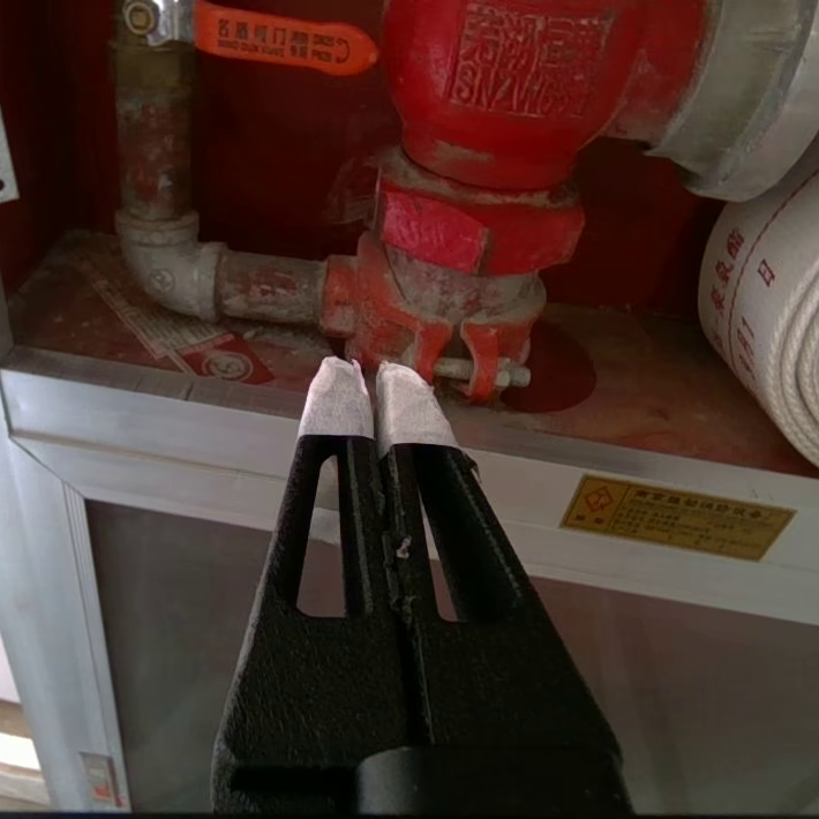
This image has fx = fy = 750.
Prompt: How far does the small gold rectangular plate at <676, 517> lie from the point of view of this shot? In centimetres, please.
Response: 33.4

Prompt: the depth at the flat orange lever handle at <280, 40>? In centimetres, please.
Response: 28.1

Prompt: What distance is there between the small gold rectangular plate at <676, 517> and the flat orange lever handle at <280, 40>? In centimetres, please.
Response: 26.2

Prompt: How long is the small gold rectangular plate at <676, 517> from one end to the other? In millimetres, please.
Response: 93

